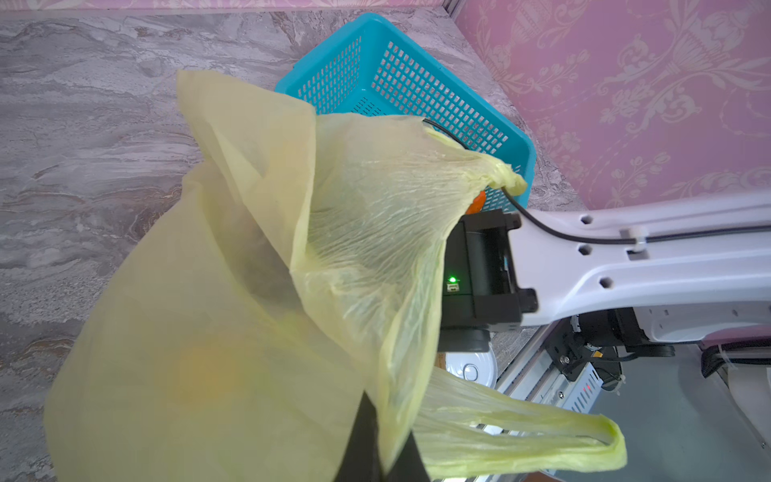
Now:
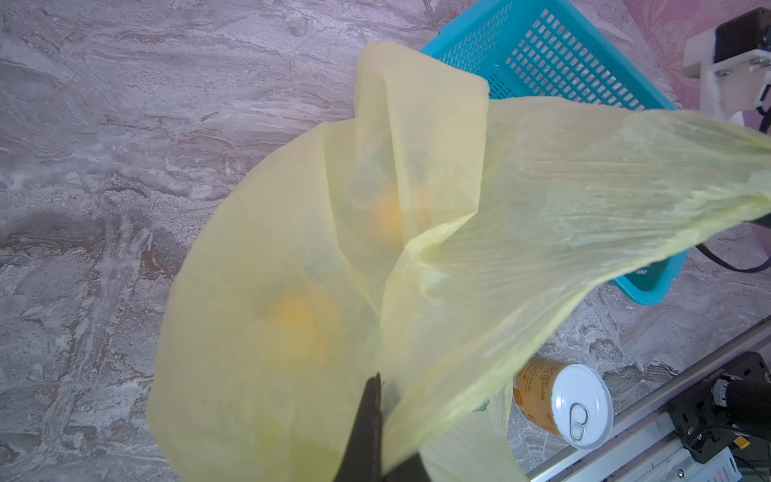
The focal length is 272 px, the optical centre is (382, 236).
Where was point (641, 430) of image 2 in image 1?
[529, 371]
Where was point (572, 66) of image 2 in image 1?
[421, 86]
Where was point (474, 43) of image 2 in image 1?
[333, 73]
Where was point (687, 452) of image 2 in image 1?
[563, 376]
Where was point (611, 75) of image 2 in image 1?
[450, 91]
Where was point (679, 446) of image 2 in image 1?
[557, 373]
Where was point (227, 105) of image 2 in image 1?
[70, 156]
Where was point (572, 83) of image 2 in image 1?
[426, 100]
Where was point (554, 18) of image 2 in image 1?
[398, 48]
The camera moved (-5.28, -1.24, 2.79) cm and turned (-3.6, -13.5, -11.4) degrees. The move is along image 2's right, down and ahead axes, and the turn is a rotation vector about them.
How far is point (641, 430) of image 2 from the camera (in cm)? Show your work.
Match in image 1: (529, 371)
Lens distortion: small, but non-square pixels can throw off triangulation
Estimated depth ~ 35.5 cm
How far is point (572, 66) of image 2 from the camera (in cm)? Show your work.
Match in image 1: (421, 86)
Lens distortion: small, but non-square pixels can throw off triangulation
Estimated depth ~ 39.3 cm
